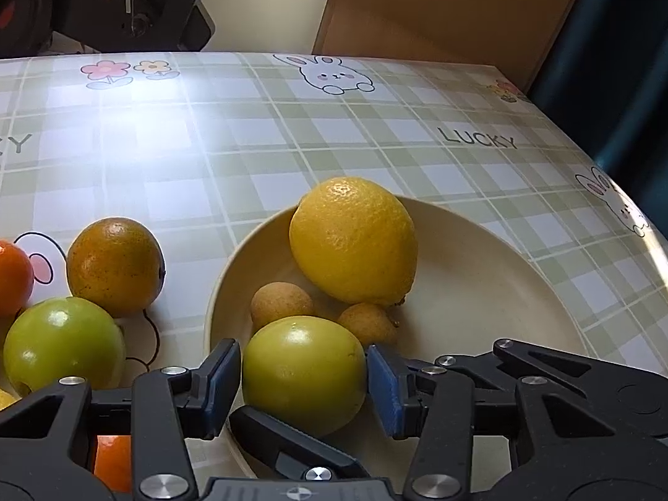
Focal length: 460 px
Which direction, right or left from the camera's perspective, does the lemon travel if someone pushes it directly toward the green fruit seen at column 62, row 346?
Left
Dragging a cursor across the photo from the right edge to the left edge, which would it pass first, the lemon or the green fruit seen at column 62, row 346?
The lemon
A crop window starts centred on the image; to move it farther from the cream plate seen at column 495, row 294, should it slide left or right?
Left
